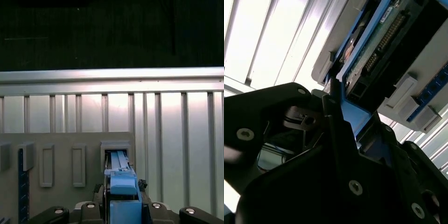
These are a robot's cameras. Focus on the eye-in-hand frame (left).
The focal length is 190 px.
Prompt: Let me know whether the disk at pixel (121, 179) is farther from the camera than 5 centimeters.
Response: yes

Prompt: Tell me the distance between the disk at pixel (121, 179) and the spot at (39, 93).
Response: approximately 20.3 centimeters

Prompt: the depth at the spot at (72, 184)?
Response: approximately 26.4 centimeters

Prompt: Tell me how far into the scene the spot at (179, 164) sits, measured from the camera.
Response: approximately 27.8 centimeters

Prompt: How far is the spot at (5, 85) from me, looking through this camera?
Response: approximately 27.6 centimeters

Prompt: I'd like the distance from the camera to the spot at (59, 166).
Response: approximately 26.4 centimeters

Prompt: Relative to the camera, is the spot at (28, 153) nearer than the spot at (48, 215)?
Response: no

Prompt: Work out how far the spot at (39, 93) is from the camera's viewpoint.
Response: approximately 27.8 centimeters

